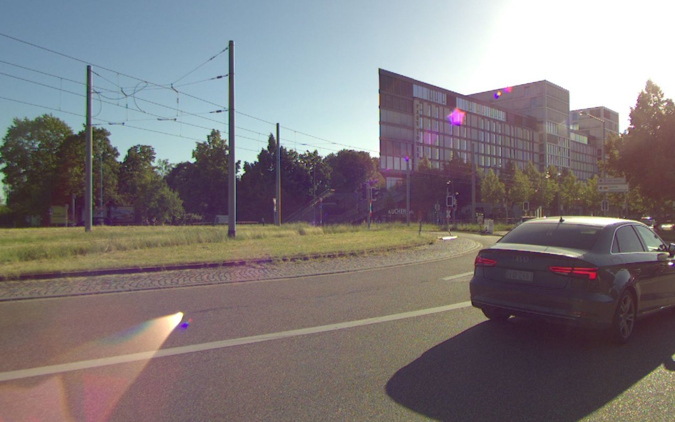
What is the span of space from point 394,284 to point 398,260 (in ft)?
13.8

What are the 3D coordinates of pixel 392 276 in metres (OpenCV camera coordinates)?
(1.12, 1.28, 10.22)

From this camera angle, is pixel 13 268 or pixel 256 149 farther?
pixel 256 149

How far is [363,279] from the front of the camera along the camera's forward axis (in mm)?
9738

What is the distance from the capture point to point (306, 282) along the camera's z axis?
9.27 meters

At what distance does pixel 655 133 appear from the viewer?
4843cm

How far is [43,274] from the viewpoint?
32.0 ft

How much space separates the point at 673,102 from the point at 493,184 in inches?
1050

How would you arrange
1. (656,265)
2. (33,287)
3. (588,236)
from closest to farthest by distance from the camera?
(588,236) < (656,265) < (33,287)

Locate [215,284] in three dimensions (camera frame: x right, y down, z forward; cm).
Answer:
(-221, 128, 909)

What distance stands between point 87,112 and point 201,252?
17551 millimetres

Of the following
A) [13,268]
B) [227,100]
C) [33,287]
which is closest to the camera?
[33,287]

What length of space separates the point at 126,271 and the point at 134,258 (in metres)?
0.97

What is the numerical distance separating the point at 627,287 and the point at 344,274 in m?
5.64

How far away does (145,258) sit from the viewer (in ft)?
37.1

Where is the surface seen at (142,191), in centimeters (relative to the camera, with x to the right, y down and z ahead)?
(-2622, -257, 6713)

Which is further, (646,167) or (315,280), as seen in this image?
(646,167)

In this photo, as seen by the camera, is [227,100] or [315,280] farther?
[227,100]

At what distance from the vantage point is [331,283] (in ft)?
30.3

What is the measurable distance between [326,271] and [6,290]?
5817 mm

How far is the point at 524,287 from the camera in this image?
16.9 feet

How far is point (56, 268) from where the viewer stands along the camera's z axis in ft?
33.2

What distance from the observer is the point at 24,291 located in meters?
8.17
